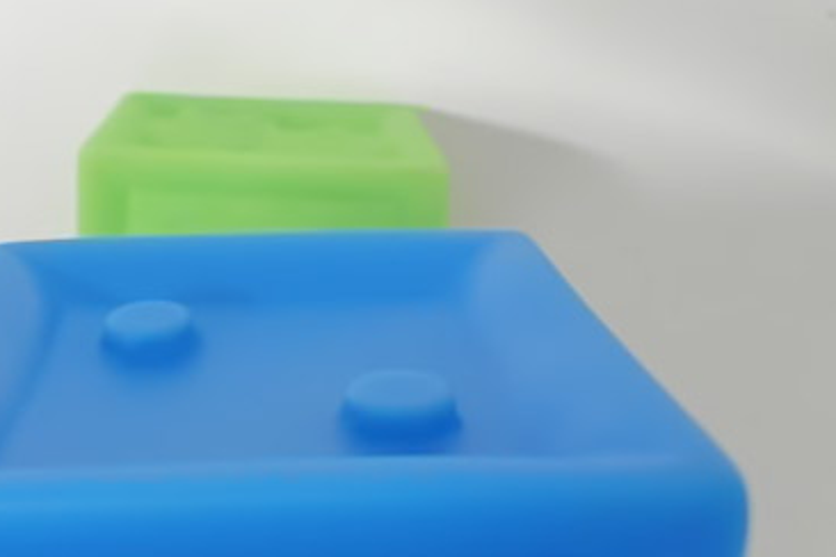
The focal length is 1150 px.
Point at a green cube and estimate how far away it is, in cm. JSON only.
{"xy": [174, 163], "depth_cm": 16.6}
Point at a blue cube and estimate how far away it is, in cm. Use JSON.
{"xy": [250, 517], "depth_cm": 6.8}
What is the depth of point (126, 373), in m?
0.088
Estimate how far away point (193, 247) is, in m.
0.107
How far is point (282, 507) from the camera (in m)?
0.068
